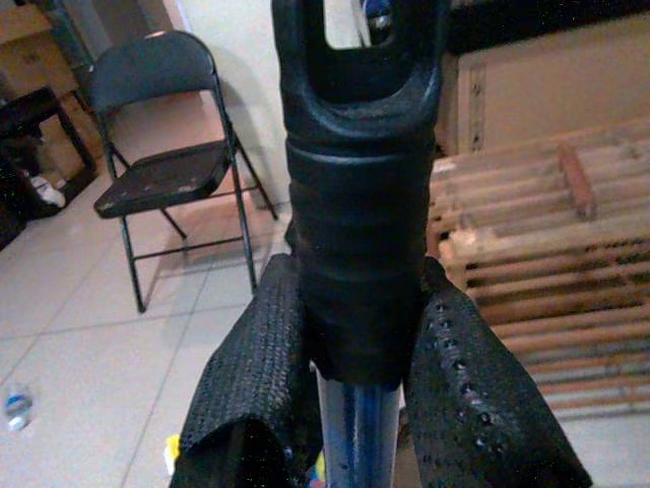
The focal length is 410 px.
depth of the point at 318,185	2.4 inches
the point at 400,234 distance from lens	2.5 inches
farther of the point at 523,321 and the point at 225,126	the point at 225,126
